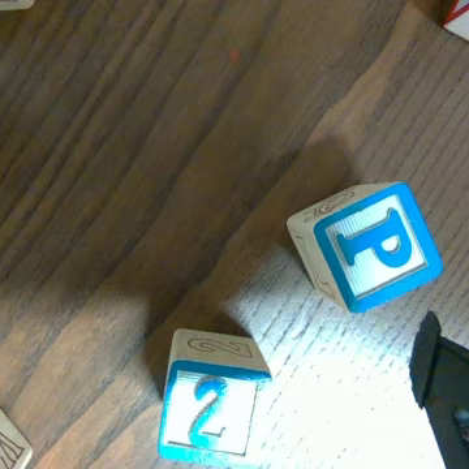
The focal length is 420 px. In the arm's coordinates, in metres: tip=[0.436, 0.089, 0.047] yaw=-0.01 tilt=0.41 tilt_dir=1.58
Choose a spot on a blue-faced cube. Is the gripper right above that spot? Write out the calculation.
Blue-faced cube: at (216, 377)
Spot straight below the gripper: (194, 351)
Error right in the picture ≈ 0.006 m
Error up in the picture ≈ -0.006 m
Picture right, in the arm's axes = (cos(yaw), sin(yaw)) = (cos(-0.01), sin(-0.01)) = (1.000, -0.010)
Picture up, in the arm's axes = (-sin(yaw), cos(yaw)) = (0.010, 1.000)
Move = error right × picture right + error up × picture up = 0.006 × (1.000, -0.010) + (-0.006) × (0.010, 1.000) = (0.006, -0.006) m
New position = tip + move = (0.436, 0.089) + (0.006, -0.006) = (0.442, 0.083) m
Length of the move = √(0.006² + (-0.006)²) = 0.008 m
Lined up (within 0.02 m)? 0.008 < 0.02, so yes
